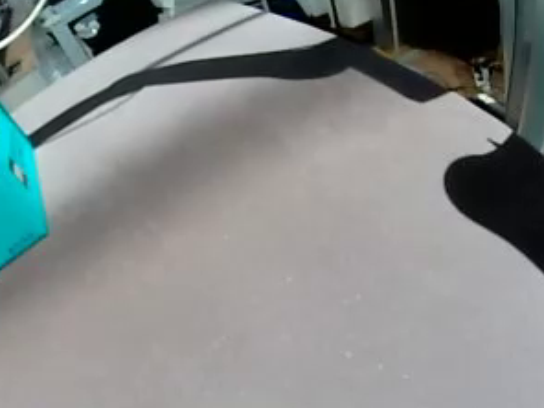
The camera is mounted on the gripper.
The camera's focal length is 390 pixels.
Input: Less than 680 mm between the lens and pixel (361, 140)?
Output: yes
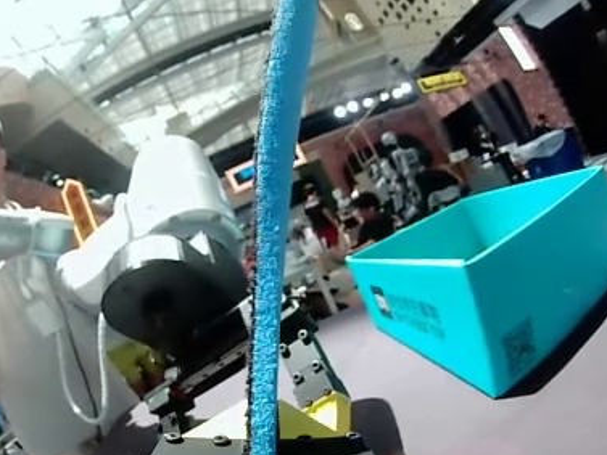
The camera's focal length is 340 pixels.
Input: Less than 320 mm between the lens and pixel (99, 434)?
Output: no
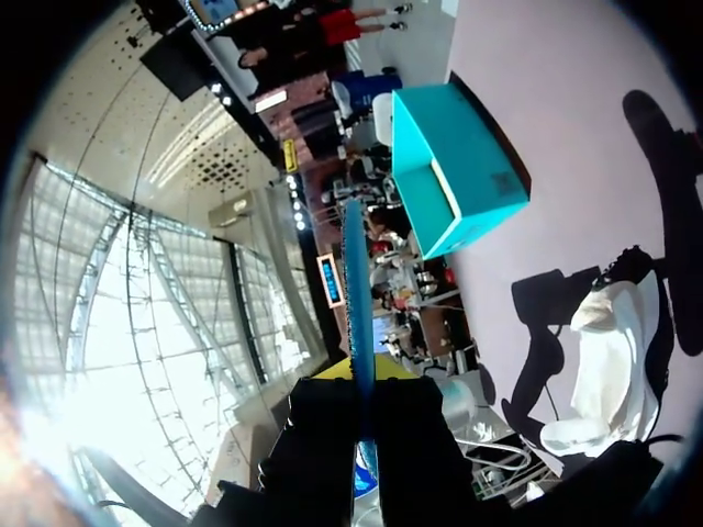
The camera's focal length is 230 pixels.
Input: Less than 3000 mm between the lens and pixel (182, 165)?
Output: no
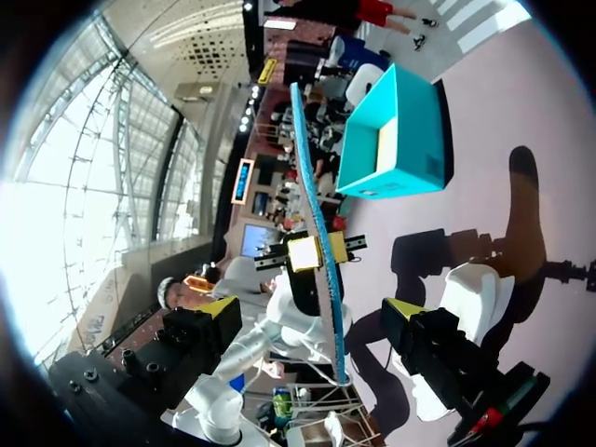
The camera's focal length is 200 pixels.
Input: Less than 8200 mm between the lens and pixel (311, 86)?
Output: yes
